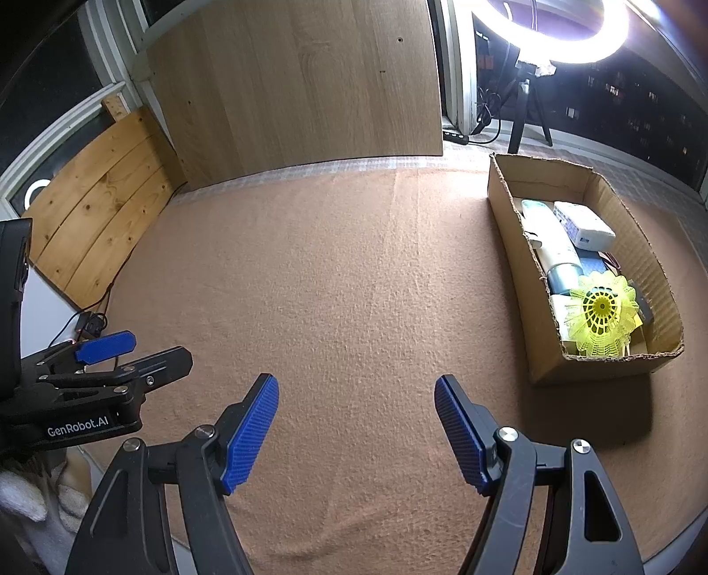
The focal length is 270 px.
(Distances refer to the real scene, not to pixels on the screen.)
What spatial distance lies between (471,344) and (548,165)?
244mm

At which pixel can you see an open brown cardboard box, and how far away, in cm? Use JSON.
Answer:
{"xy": [513, 247], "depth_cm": 22.2}

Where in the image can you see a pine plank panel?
(102, 212)

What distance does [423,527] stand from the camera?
136 millimetres

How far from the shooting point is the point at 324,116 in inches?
14.84

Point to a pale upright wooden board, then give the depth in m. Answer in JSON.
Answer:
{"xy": [301, 84], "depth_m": 0.333}

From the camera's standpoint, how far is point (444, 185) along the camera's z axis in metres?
0.34

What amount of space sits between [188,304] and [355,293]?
216 millimetres

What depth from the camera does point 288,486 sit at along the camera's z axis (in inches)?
6.63

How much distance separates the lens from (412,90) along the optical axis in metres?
0.32

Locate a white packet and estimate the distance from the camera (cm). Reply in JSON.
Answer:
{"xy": [583, 225], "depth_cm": 19.7}

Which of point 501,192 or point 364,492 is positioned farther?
point 501,192

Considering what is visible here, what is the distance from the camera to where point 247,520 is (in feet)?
0.50

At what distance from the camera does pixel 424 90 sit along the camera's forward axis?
0.31m

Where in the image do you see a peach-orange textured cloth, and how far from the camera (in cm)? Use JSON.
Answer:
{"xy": [354, 288], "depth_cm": 26.3}

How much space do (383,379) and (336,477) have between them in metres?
0.09

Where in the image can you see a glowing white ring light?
(560, 45)

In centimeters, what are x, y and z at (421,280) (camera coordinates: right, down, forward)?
(5.9, -1.9, 25.3)

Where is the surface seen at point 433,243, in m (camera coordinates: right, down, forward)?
(0.079, -0.060, 0.277)

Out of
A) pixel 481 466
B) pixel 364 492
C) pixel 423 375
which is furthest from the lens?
pixel 423 375

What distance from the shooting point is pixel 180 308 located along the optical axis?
0.30 meters

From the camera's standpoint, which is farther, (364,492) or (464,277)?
(464,277)

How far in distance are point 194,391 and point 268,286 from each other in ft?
0.46
